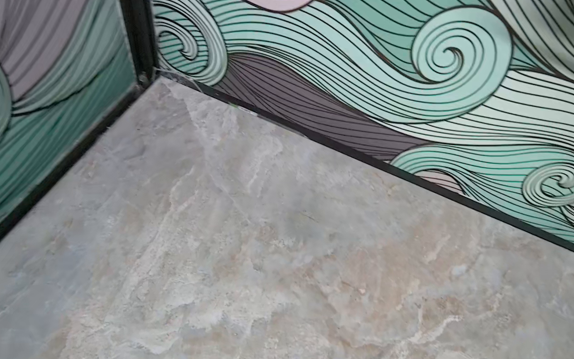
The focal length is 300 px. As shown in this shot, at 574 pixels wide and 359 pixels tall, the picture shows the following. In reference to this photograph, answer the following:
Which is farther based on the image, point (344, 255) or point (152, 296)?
point (344, 255)

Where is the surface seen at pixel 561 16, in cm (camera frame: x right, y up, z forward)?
(32.9, 18.3, 33.8)

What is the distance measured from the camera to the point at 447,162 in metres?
0.518

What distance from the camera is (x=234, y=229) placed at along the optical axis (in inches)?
16.00

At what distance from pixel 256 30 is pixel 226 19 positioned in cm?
4.8

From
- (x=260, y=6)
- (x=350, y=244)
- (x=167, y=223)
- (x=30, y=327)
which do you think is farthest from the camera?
(x=260, y=6)

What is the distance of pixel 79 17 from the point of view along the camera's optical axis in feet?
1.419

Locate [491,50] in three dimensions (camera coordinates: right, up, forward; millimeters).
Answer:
(273, 161, 387)

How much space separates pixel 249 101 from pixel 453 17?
1.124ft

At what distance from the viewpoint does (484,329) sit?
1.260 ft

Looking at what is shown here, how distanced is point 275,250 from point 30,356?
0.246 m

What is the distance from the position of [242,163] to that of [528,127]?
442mm

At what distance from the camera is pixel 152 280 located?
13.93 inches

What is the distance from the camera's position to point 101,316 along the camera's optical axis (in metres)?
0.326

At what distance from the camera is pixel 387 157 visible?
0.550m

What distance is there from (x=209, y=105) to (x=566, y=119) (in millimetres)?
546

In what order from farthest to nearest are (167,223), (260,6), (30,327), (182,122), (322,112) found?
(322,112) → (182,122) → (260,6) → (167,223) → (30,327)

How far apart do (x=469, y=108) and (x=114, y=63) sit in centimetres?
54.6

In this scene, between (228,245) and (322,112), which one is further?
(322,112)

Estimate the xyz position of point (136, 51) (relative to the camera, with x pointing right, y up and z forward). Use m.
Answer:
(-0.235, 0.187, 0.539)

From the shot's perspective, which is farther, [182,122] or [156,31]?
[156,31]

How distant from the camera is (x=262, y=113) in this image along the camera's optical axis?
1.883 ft

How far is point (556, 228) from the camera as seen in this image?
0.534 metres
